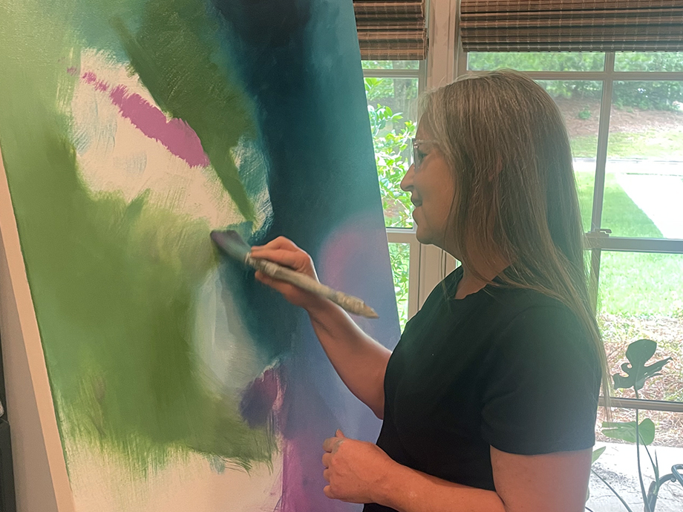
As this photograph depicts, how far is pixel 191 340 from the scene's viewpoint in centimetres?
82

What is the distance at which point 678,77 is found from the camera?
180 cm

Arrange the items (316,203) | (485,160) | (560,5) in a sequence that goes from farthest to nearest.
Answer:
(560,5)
(316,203)
(485,160)

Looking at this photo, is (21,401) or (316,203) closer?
(316,203)

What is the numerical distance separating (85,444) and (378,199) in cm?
79

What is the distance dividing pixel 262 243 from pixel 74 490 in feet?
1.44

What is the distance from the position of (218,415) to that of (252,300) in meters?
0.18

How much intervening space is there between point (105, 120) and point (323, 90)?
1.71 ft

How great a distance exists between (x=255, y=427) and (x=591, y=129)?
1443 mm

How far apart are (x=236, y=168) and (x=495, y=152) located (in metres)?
0.38

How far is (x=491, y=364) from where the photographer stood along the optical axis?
0.73m

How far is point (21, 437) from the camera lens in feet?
5.67

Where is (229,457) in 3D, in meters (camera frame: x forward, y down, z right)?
(0.88, 0.29, -0.16)

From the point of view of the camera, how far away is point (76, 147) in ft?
2.18

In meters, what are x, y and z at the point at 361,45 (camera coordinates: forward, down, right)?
(1.74, -0.60, 0.06)

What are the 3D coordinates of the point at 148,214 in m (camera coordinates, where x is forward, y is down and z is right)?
(0.75, -0.05, -0.24)

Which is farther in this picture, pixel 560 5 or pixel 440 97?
pixel 560 5

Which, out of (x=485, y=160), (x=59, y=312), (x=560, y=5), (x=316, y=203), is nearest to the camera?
(x=59, y=312)

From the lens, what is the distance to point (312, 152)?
1104 mm

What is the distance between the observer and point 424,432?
0.81m

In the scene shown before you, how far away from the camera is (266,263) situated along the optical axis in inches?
35.8

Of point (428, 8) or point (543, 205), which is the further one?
point (428, 8)

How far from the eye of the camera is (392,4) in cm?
170
